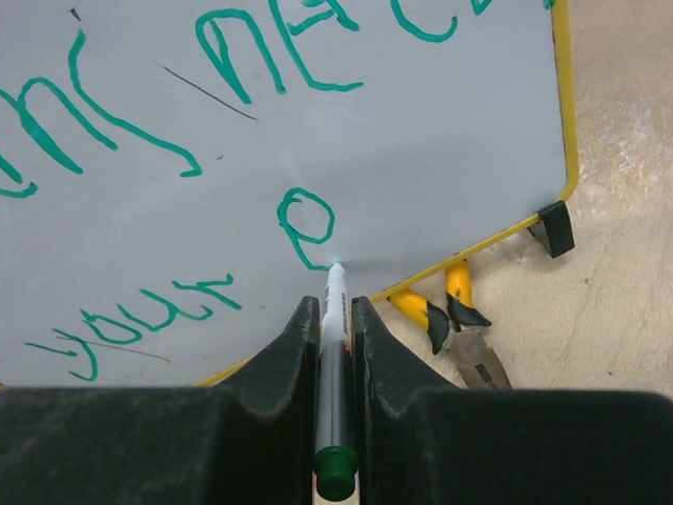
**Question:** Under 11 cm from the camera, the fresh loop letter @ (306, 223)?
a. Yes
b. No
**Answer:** b

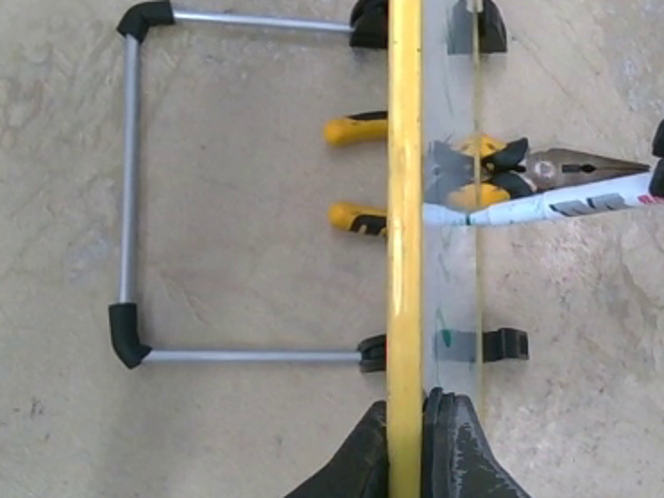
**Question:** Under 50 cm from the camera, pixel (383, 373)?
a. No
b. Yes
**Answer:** b

